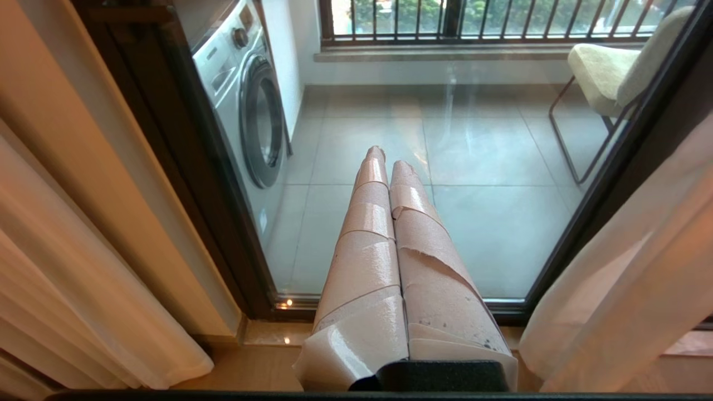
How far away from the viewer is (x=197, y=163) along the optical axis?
2.084 feet

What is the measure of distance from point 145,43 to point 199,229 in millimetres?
387

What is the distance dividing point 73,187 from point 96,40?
0.24 m

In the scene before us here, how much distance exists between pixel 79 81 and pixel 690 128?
0.82m

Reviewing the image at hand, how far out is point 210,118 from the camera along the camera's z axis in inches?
23.00

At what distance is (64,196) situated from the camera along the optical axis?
56.7cm

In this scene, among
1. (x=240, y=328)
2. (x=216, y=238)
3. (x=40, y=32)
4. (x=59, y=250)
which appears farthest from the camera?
(x=240, y=328)

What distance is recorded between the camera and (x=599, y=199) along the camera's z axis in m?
0.68

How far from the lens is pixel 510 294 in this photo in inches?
41.11

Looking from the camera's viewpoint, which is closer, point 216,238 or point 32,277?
point 32,277

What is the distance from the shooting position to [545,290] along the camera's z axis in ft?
3.18

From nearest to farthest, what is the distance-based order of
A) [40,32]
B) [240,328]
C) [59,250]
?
[40,32], [59,250], [240,328]

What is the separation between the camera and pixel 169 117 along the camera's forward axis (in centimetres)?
56.2

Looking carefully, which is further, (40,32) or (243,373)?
(243,373)

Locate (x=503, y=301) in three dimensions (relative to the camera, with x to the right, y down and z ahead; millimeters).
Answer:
(435, 277, 1057)

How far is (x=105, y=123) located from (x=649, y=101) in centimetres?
76.9

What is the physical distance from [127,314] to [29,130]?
0.39 metres

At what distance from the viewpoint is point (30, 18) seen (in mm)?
381

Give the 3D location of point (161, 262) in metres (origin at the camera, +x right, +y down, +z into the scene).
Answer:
(-0.391, 0.113, 0.732)

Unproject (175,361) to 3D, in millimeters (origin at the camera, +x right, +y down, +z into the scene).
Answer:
(-456, 393, 916)

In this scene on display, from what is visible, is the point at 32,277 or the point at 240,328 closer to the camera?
the point at 32,277

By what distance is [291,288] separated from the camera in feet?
3.54

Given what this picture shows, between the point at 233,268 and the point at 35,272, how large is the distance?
0.40 meters
